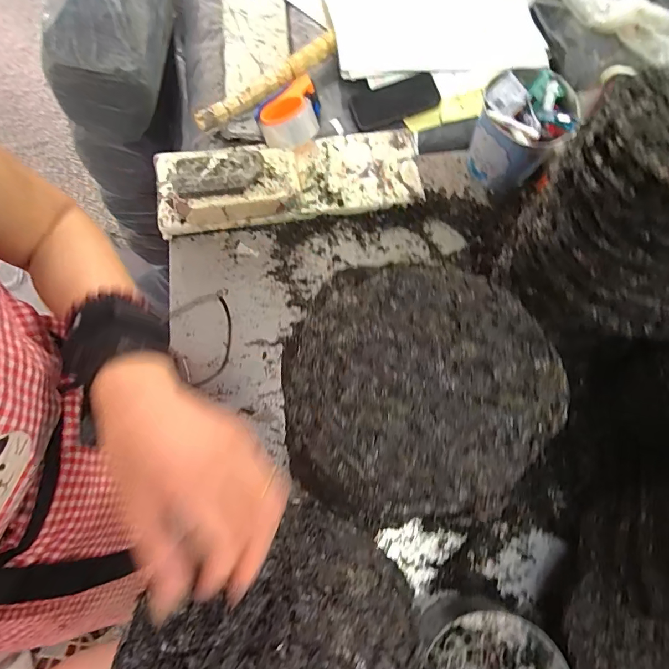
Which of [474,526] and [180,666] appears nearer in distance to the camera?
[180,666]

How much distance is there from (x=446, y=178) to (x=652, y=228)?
1.728ft

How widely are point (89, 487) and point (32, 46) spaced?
2.372 metres

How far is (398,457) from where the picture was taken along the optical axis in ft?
1.060

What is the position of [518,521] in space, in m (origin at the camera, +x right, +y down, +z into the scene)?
(0.268, 0.274, 0.604)

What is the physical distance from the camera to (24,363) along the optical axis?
0.886 ft

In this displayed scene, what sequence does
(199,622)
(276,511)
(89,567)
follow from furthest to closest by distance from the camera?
(89,567) > (199,622) > (276,511)

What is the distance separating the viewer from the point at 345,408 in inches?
13.35

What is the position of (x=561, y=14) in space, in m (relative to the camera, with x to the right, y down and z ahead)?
(0.476, -0.669, 0.866)

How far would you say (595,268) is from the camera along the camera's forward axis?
0.396 metres

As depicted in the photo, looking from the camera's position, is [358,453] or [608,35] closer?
[358,453]

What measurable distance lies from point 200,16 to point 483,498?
1087 mm

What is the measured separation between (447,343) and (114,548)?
41.3 cm

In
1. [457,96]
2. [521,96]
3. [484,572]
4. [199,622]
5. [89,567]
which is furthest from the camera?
[457,96]

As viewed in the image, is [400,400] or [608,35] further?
[608,35]

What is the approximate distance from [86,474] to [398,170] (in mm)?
665

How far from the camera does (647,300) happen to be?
38.8 centimetres

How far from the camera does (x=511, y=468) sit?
1.035 ft

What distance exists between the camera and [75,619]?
18.36 inches

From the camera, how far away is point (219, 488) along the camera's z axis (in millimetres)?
228

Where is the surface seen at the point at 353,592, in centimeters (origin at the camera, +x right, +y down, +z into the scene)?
(1.3, 18.1, 29.0)

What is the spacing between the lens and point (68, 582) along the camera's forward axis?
394 mm

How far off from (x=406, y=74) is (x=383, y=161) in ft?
0.661
